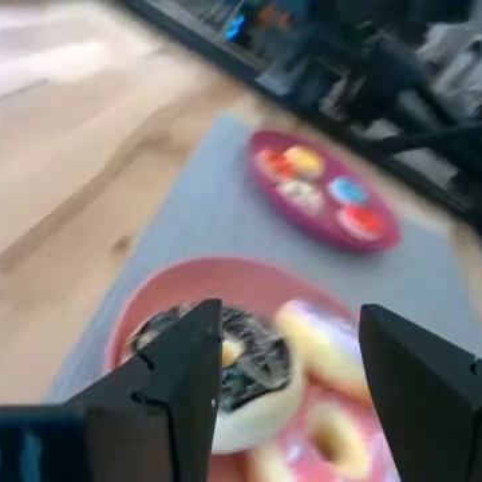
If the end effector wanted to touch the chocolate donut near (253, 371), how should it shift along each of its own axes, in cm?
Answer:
Left by 1.2 centimeters; down by 5.5 centimeters; forward by 5.4 centimeters.
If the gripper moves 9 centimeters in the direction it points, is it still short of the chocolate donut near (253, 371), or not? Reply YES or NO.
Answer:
NO.
